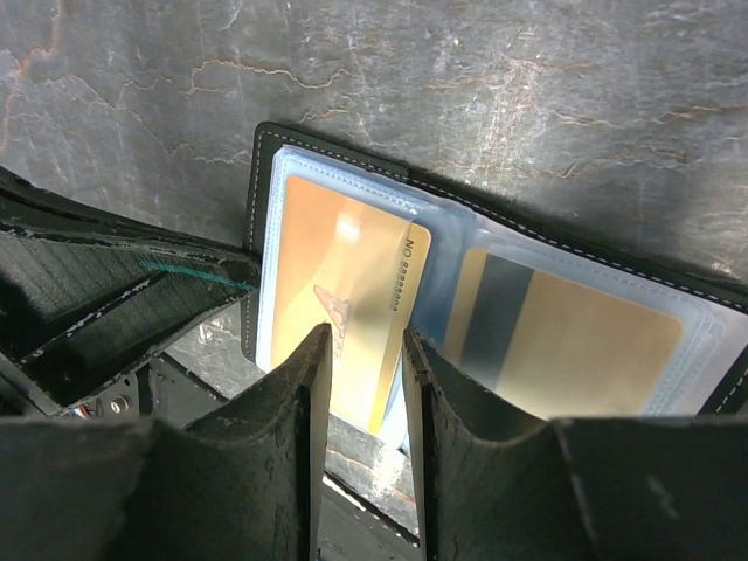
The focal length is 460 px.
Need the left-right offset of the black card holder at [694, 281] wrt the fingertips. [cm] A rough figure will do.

right by 8

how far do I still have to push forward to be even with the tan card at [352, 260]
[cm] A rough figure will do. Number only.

2

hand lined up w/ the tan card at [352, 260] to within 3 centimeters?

Yes.

